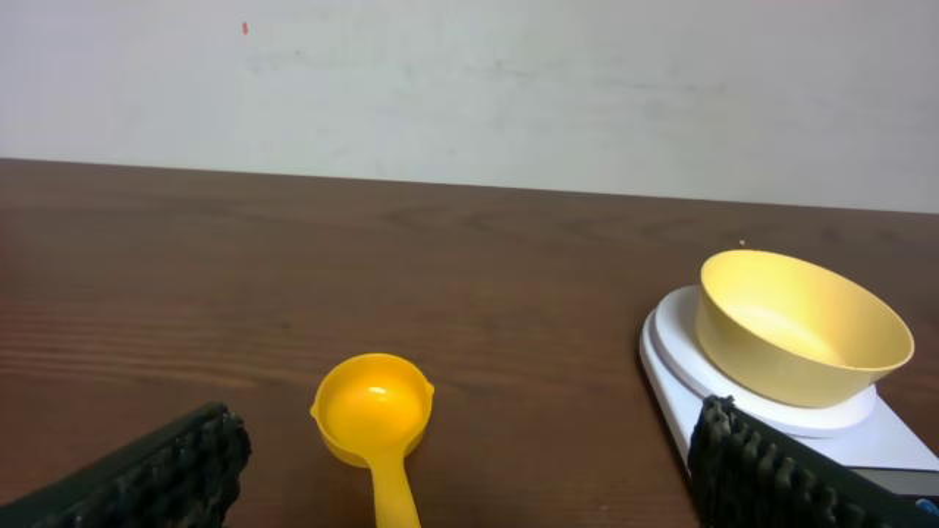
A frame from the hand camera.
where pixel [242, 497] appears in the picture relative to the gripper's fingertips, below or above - below
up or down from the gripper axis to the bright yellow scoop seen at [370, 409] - down
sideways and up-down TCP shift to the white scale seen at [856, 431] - right: 231 mm, down: 144 mm
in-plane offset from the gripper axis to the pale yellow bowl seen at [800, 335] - right: 232 mm, down: 120 mm
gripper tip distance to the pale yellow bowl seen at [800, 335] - 335 mm
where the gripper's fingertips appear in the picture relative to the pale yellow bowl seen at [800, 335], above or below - below
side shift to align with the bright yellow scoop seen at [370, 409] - left: 62 mm
